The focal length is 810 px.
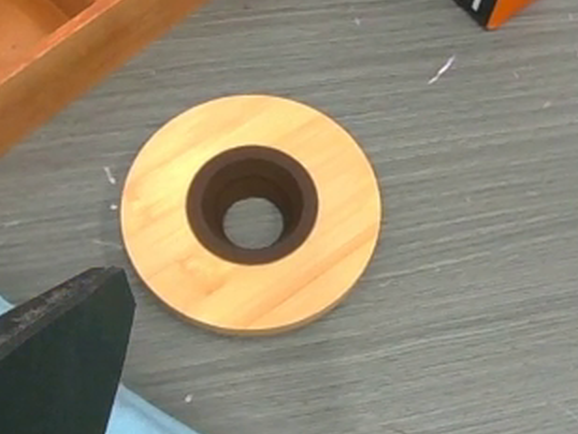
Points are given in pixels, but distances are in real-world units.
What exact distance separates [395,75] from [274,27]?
0.241 ft

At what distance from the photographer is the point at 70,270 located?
394 millimetres

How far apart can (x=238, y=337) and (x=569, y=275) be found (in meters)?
0.167

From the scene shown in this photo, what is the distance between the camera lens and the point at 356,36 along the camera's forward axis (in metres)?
0.452

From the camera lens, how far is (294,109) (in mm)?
401

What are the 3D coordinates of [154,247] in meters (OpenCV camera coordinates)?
(-0.059, 0.014, 0.372)

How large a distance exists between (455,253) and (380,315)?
51 mm

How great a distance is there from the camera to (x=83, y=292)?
0.134 m

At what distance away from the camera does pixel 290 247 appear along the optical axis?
0.373 m

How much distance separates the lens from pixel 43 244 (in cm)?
39.9

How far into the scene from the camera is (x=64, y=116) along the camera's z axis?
0.426 m

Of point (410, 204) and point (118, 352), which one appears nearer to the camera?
point (118, 352)

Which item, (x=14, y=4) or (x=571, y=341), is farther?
(x=14, y=4)

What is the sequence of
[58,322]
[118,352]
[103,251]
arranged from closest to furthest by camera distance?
[58,322]
[118,352]
[103,251]

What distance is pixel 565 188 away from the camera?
41.6 cm

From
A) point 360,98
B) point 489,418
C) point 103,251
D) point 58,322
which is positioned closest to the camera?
point 58,322

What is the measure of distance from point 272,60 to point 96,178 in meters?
0.113

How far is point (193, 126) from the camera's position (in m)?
0.396

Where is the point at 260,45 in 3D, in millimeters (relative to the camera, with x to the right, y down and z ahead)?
(-14, -94, 447)

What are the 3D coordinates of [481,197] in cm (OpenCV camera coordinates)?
(10.1, -1.0, 41.3)

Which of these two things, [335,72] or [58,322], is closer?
[58,322]

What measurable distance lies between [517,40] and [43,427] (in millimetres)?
398

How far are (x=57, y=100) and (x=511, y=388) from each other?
26.5 centimetres
